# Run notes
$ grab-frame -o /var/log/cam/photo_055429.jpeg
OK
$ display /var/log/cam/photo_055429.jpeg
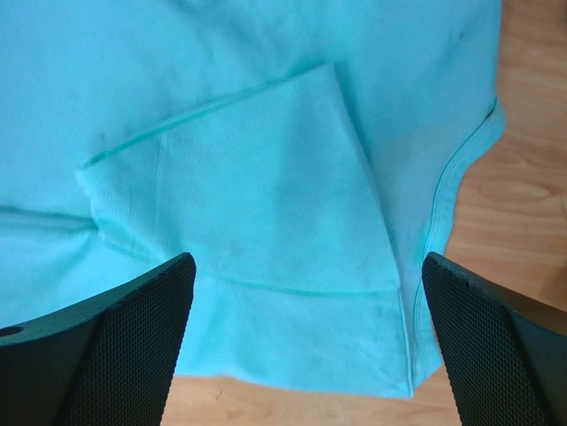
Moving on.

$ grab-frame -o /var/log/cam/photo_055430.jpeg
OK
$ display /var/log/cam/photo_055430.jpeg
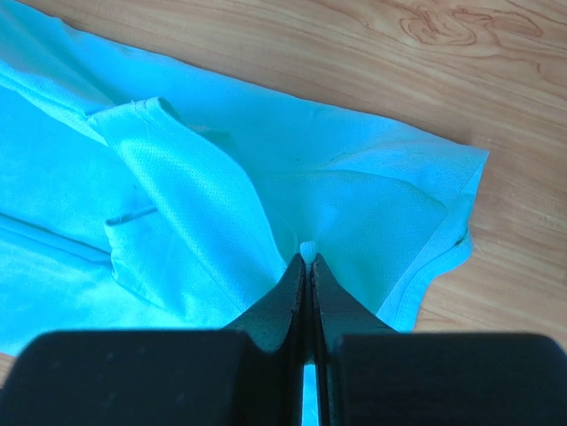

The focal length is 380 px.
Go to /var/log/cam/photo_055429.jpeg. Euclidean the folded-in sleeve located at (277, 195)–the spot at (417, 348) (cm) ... 15
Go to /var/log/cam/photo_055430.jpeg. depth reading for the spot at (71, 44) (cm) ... 25
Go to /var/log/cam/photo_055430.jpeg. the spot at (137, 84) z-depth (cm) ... 25
